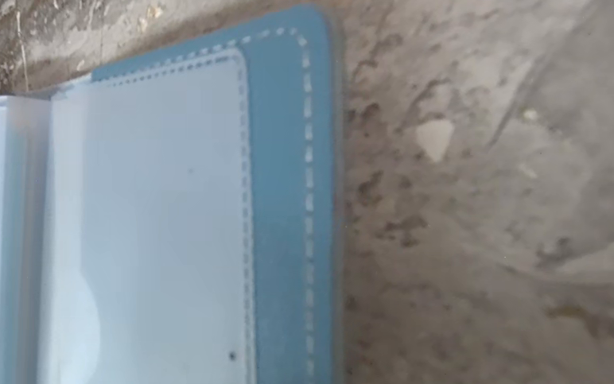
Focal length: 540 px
- Compare the depth of point (19, 60) and the card holder at pixel (281, 244); which is closer to the camera? Tell me briefly.
- That would be the card holder at pixel (281, 244).
- Tell me the distance from the viewpoint to point (429, 180). (in millimeters) Tell me briefly.
- I'd say 94mm.
- Find the distance between point (355, 145) and point (477, 116). (in millimeters) Tell me briefly.
- Best guess: 18mm.
- What distance is point (144, 242) from the camera at? (in millimeters) Tell me briefly.
- Estimated at 97mm.
- Find the distance between point (429, 180) and the card holder at pixel (281, 244). (in millimeters) Tell me briefly.
- Close to 25mm.
- Is point (477, 116) more distant from the camera than 60mm? Yes or no?
- Yes
- Let me know the depth of point (439, 118). (in millimeters) Tell me briefly.
- Roughly 95mm from the viewpoint.
- I want to know how far point (355, 145) is from the camera. (in millimeters) Tell me briefly.
- Roughly 99mm from the viewpoint.
